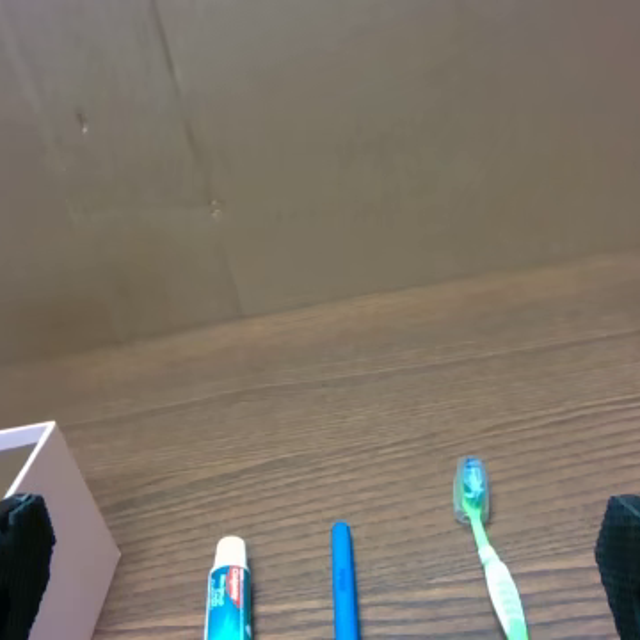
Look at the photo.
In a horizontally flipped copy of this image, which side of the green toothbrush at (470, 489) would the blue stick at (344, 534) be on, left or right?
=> right
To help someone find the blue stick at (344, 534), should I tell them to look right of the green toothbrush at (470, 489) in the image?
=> no
